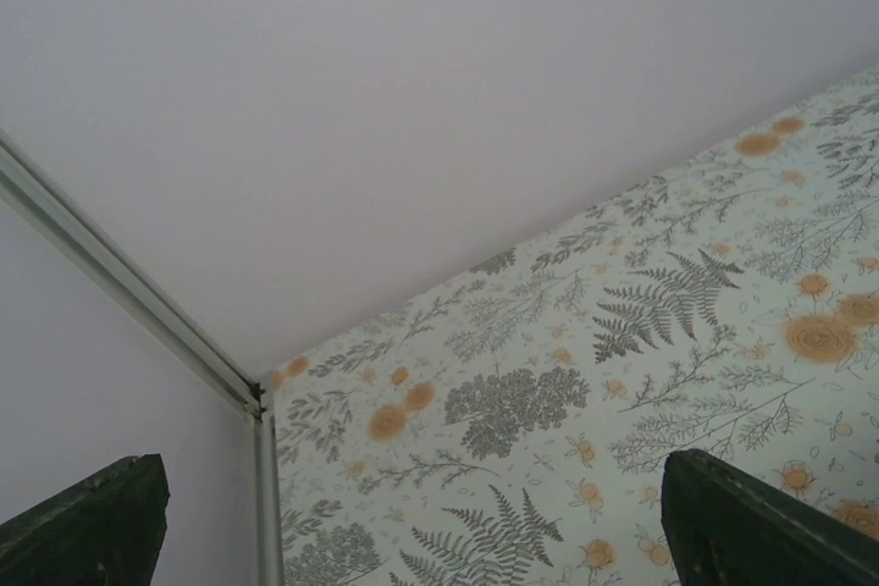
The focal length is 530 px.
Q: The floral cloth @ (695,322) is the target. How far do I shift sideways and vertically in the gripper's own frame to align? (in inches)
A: To center the floral cloth @ (695,322) on the tool axis, the gripper moves 10 inches right and 6 inches down.
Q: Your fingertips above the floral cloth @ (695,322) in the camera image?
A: No.
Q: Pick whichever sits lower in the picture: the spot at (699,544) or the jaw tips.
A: The spot at (699,544) is lower in the picture.
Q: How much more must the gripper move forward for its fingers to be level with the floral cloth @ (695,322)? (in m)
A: Along the gripper's pointing direction, the floral cloth @ (695,322) lies ahead of the fingertips by 0.33 metres.
